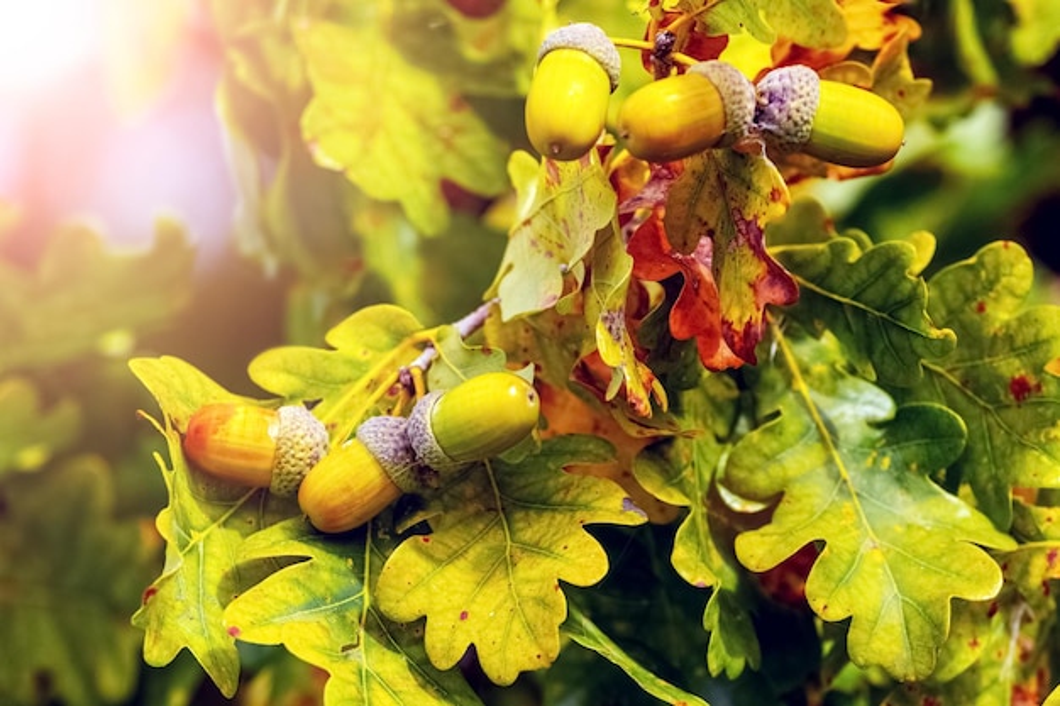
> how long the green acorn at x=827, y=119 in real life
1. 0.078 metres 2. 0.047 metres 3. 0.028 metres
3. 0.028 metres
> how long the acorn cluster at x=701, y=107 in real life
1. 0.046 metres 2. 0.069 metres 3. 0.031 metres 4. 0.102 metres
2. 0.069 metres
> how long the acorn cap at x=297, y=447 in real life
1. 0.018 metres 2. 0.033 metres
1. 0.018 metres
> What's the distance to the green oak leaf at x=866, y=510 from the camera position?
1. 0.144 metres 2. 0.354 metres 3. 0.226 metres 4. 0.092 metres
2. 0.354 metres
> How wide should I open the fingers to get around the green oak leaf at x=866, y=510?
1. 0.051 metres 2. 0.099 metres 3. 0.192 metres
1. 0.051 metres
